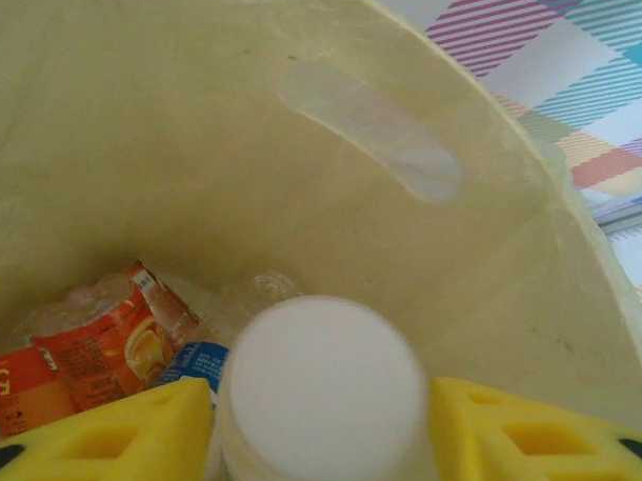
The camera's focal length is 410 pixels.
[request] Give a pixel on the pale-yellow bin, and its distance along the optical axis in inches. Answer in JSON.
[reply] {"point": [196, 147], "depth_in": 7}
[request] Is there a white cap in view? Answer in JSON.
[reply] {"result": true}
